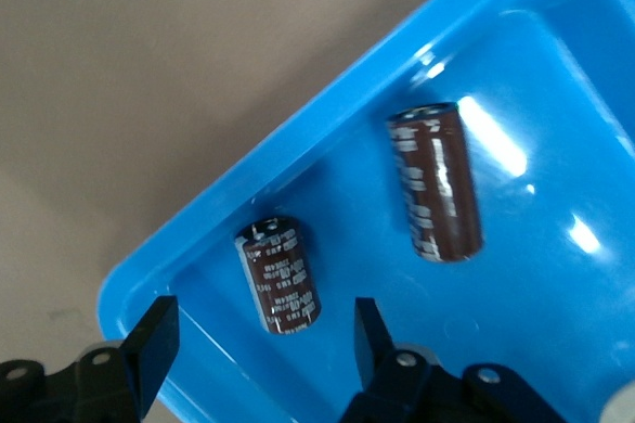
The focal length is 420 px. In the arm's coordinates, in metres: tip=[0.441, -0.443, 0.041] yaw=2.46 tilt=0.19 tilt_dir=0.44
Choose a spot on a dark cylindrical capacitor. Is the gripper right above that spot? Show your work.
Dark cylindrical capacitor: pixel (270, 244)
Where the gripper would land: (271, 302)
Gap right in the image ≈ 0.000 m
Gap up in the image ≈ 0.027 m
Image right, in the arm's axes = (cos(yaw), sin(yaw)) = (cos(2.46), sin(2.46)) = (-0.777, 0.630)
Image up, in the arm's axes = (-sin(yaw), cos(yaw)) = (-0.630, -0.777)
Move = gap right · image right + gap up · image up = 0.000 · (-0.777, 0.630) + 0.027 · (-0.630, -0.777) = (-0.017, -0.021) m
New position = tip + move = (0.441, -0.443) + (-0.017, -0.021) = (0.424, -0.464) m
Length of the move = √((-0.017)² + (-0.021)²) = 0.027 m
Lined up (within 0.02 m)? 0.027 ≥ 0.02, so no
